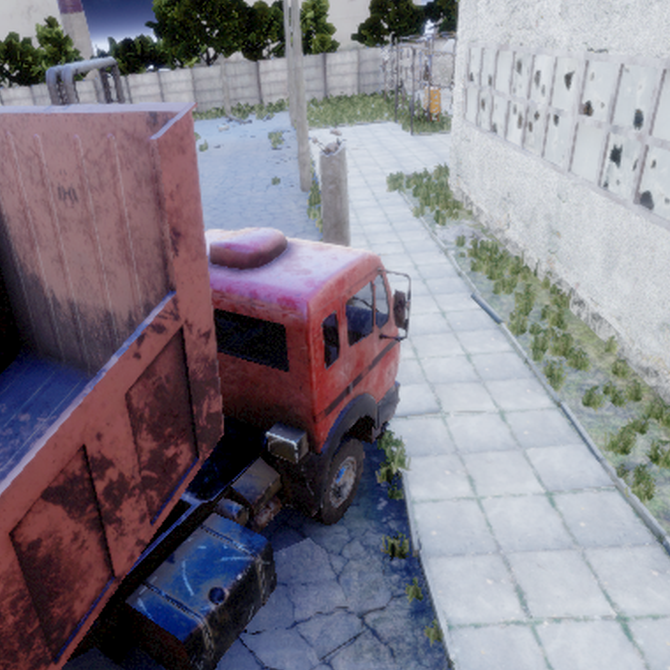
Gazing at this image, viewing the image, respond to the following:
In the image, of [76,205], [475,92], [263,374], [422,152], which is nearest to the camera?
[76,205]

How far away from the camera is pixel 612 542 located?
785 centimetres

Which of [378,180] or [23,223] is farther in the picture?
[378,180]

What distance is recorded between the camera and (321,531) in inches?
315

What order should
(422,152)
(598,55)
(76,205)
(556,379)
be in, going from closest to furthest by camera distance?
(76,205) < (556,379) < (598,55) < (422,152)

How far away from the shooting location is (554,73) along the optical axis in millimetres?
13849

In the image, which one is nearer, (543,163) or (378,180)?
(543,163)

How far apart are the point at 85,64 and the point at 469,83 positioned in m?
28.6

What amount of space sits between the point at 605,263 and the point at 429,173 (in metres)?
14.3

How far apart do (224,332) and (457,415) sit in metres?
4.58

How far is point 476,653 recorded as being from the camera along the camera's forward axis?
647 cm

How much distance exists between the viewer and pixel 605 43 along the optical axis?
457 inches

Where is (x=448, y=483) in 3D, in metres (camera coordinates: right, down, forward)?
(1.68, 2.28, 8.82)

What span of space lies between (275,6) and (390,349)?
5653 centimetres

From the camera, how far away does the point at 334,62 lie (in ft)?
164

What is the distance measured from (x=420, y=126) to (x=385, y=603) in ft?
104

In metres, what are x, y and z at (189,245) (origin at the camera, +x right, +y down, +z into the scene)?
(-1.08, -0.65, 4.03)

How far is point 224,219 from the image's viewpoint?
2156 centimetres

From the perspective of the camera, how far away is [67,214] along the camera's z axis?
190 inches

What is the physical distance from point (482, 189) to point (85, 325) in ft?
52.8

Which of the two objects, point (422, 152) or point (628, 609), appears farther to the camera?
point (422, 152)

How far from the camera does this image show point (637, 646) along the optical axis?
6589 mm

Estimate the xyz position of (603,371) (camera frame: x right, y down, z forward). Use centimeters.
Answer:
(502, 71, 1144)
